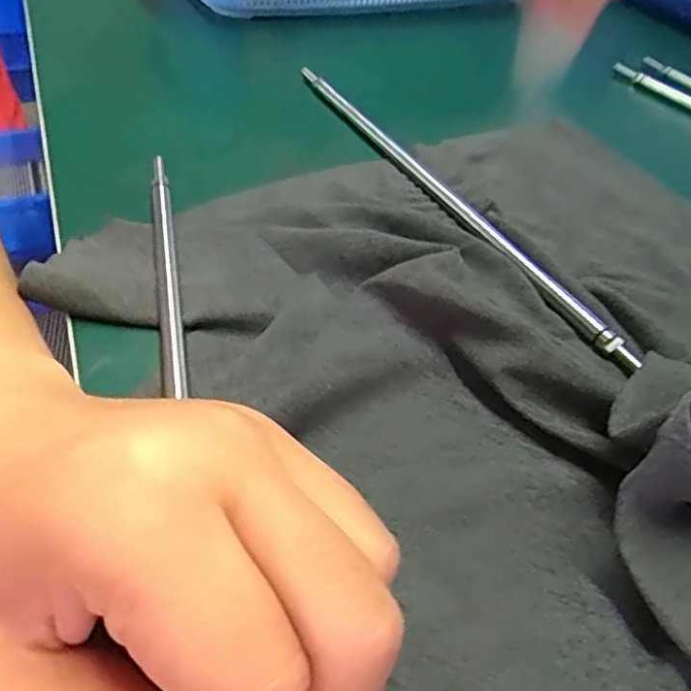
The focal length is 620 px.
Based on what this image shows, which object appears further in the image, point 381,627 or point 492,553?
point 492,553

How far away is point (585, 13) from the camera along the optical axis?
640 millimetres

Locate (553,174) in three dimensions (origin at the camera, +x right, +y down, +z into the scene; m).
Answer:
(0.101, -0.083, 0.298)

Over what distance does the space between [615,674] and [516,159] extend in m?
0.239

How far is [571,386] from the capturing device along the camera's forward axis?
184mm

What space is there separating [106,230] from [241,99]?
9.66 inches

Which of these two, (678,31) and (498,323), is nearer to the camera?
(498,323)

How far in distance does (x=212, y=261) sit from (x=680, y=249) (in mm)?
197

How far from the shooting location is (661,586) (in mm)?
142

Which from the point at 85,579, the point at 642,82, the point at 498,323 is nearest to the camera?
the point at 85,579

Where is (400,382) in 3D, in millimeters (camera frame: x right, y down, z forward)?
(18, 12, 197)

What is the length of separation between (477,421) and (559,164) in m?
0.173

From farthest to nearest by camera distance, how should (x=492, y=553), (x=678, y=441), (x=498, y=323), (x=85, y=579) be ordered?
(x=498, y=323) → (x=492, y=553) → (x=678, y=441) → (x=85, y=579)

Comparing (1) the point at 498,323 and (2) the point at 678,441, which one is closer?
(2) the point at 678,441

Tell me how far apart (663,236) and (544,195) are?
2.11 inches

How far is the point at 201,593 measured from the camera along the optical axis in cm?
9.4

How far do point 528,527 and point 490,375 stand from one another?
0.048 meters

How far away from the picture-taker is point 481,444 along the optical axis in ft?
0.607

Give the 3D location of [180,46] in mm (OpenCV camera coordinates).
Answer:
(-135, -246, 504)

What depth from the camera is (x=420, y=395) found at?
0.648 feet

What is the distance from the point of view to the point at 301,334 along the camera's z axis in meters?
0.201

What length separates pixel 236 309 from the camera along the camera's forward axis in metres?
0.211

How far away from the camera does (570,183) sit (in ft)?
0.955
